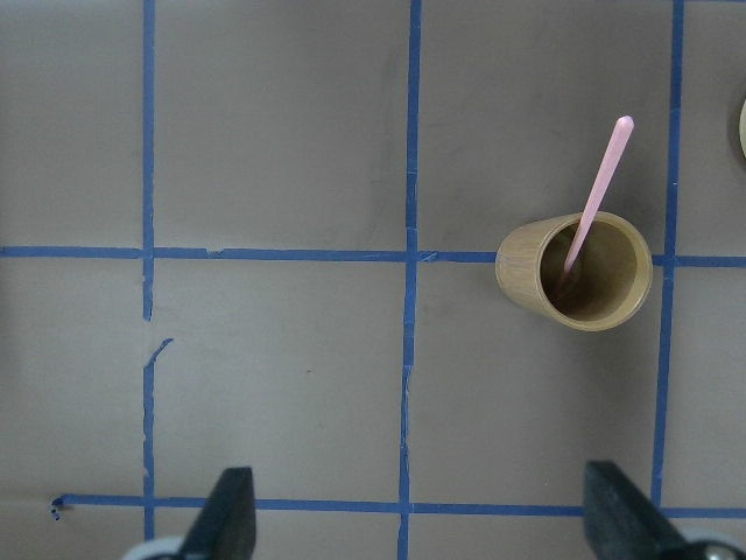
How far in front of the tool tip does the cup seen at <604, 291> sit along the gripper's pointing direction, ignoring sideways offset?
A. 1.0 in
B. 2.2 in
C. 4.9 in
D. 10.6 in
D.
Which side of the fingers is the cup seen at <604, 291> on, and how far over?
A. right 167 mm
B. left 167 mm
A.
